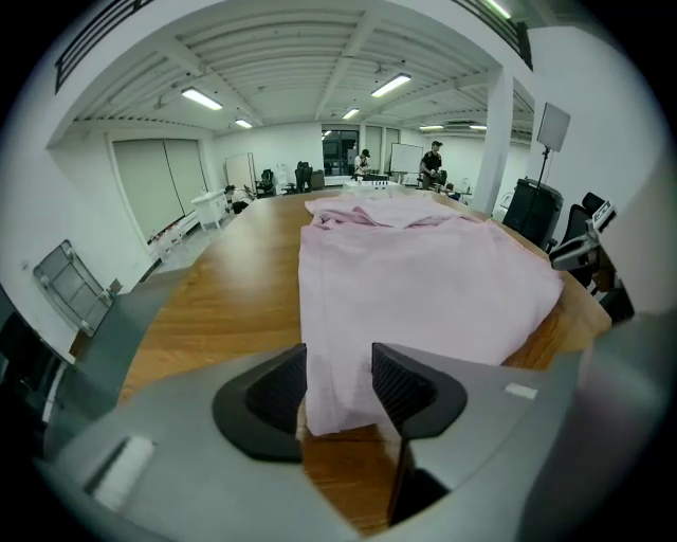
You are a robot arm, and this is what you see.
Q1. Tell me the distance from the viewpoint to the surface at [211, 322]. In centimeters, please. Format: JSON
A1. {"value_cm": 16.7}

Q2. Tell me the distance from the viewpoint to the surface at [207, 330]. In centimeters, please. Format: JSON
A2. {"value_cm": 15.8}

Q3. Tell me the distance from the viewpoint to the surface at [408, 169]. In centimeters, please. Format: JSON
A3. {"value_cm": 448.7}

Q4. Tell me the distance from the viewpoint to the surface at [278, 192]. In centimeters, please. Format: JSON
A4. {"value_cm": 541.4}

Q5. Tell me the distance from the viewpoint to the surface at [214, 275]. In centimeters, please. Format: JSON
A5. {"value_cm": 24.4}

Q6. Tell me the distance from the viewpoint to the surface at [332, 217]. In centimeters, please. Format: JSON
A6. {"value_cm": 38.2}

